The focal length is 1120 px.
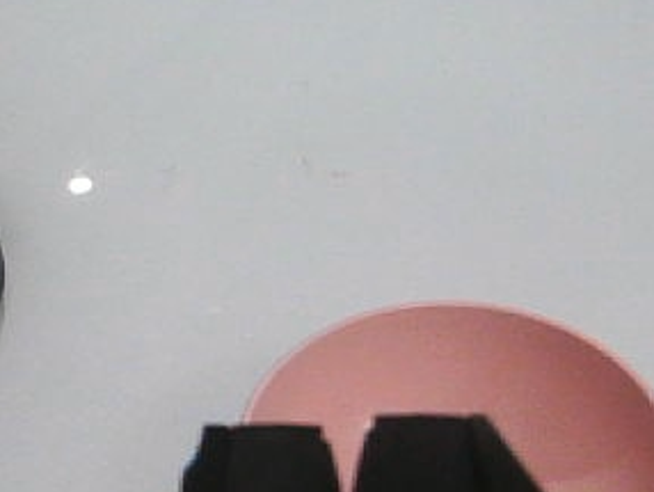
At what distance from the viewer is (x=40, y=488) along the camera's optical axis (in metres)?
0.42

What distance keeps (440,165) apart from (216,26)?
23.7 cm

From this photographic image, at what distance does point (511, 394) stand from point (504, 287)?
0.365 feet

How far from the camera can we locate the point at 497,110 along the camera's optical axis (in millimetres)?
645

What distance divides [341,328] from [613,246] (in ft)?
0.62

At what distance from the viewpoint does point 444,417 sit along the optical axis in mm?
110

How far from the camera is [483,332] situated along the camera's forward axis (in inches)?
16.04

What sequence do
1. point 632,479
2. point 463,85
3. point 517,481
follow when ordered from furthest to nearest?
point 463,85
point 632,479
point 517,481

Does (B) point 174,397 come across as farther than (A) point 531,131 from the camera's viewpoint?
No

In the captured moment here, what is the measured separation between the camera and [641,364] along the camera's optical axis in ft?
1.52

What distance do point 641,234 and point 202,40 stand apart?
13.29 inches

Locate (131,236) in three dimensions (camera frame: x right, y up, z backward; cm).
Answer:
(-9.6, 0.5, -55.3)

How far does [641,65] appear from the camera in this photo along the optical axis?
2.242 ft

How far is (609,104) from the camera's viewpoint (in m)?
0.64

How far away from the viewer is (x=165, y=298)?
51.1 cm

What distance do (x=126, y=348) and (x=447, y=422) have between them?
0.39 m

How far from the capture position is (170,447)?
0.43 m

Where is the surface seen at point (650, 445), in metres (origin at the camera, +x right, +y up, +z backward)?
(0.101, -0.062, -0.356)

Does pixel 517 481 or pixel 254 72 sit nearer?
pixel 517 481

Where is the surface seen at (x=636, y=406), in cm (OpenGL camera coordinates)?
(10.0, -5.1, -36.7)

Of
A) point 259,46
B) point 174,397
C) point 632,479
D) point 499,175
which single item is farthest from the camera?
point 259,46

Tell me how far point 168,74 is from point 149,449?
32.9 centimetres

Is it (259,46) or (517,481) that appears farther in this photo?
(259,46)
